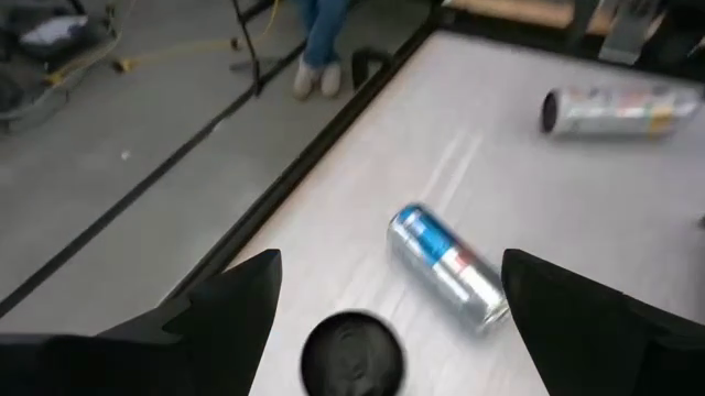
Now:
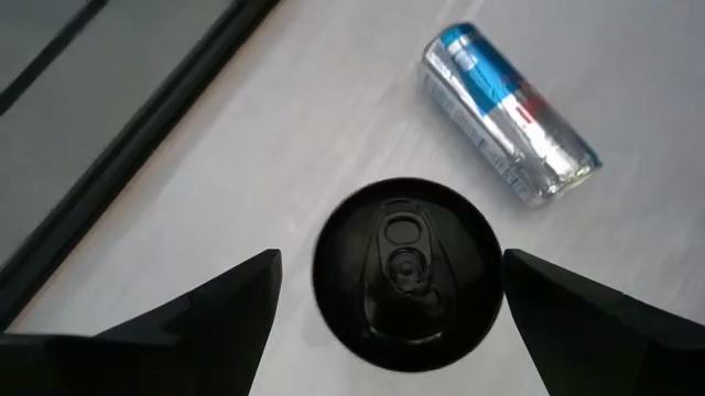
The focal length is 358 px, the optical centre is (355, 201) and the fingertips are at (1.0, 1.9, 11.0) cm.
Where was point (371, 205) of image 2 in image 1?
[333, 328]
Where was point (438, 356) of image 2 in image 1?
out of view
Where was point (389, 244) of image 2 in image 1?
[341, 349]
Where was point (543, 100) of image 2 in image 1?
[473, 253]
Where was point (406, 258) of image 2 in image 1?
[349, 357]
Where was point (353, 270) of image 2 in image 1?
[319, 363]
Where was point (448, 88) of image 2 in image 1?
[407, 248]
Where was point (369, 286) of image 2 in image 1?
[328, 374]
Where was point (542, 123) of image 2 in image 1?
[473, 269]
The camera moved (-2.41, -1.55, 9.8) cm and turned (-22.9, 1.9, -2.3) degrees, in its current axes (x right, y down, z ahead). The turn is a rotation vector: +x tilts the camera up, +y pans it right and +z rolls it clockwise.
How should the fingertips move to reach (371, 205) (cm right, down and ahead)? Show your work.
Same point in image 1: (333, 328)
Lens distortion: small
Without the rotation = (333, 328) rotated by (22.9, -1.9, 2.3) degrees = (320, 179)
Disparity in x = 320 − 371 = -51 px
Pixels from centre = 320 − 355 = -35 px
Depth = (focal length × move right − pixels from centre × move ahead) ÷ disparity = (358 × (-2.41) − (-35) × 9.8) ÷ (-51) = (-862.78 − (-343)) ÷ (-51) = -519.78 ÷ (-51) = 10.2 cm
Right of the camera = (x − centre x) × depth ÷ focal length = (371 − 355) × 10.2 ÷ 358 = 0.5 cm
Down from the camera = (y − centre y) × depth ÷ focal length = (205 − 201) × 10.2 ÷ 358 = 0.1 cm
Offset = (right, down, depth) − fingertips = (0.5, 0.1, 10.2) − (1.0, 1.9, 11.0) = (-0.5, -1.8, -0.8) cm
Between the fingers? no
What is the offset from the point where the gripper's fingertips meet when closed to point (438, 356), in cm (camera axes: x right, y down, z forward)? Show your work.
Same point in image 1: out of view, so can't triangulate
Depth by eye ≈ 9.4 cm
Right of the camera = (x − centre x) × depth ÷ focal length = (438 − 355) × 9.4 ÷ 358 = 2.2 cm
Down from the camera = (y − centre y) × depth ÷ focal length = (356 − 201) × 9.4 ÷ 358 = 4.1 cm
Offset = (right, down, depth) − fingertips = (2.2, 4.1, 9.4) − (1.0, 1.9, 11.0) = (1.2, 2.2, -1.6) cm
Between the fingers? maybe
